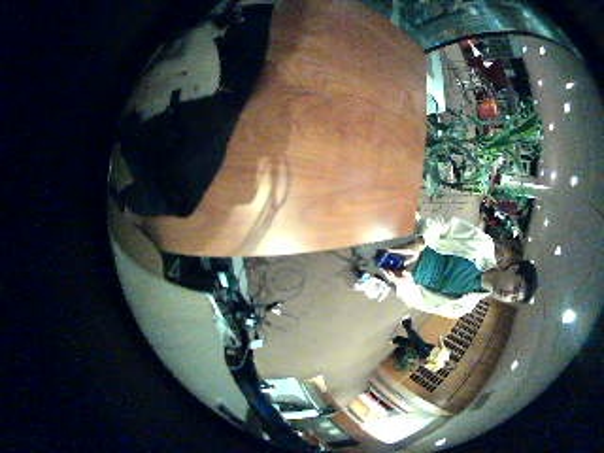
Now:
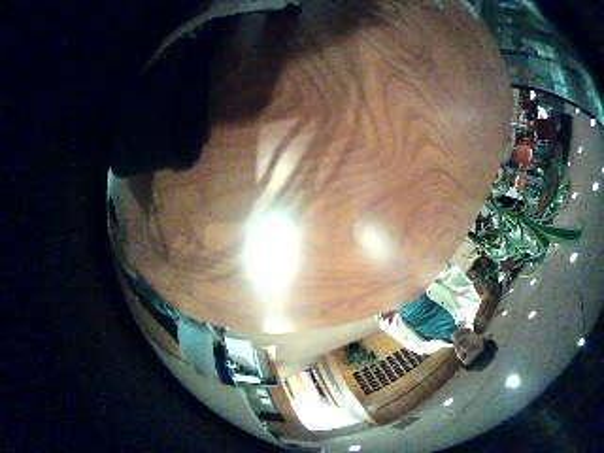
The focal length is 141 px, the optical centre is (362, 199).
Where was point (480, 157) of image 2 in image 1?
[387, 88]
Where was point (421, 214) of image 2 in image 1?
[347, 120]
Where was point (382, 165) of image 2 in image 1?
[306, 94]
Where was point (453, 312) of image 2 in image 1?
[470, 256]
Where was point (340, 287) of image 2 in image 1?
[308, 177]
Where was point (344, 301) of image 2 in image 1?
[318, 198]
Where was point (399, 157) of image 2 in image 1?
[314, 90]
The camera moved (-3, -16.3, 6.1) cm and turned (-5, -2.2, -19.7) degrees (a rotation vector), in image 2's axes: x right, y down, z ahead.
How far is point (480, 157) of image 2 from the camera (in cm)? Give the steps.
Match in image 1: (387, 88)
Lens distortion: too large to triangulate
Depth ≈ 16.6 cm
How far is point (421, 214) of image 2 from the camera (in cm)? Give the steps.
Match in image 1: (347, 120)
Lens distortion: too large to triangulate
Depth ≈ 14.1 cm
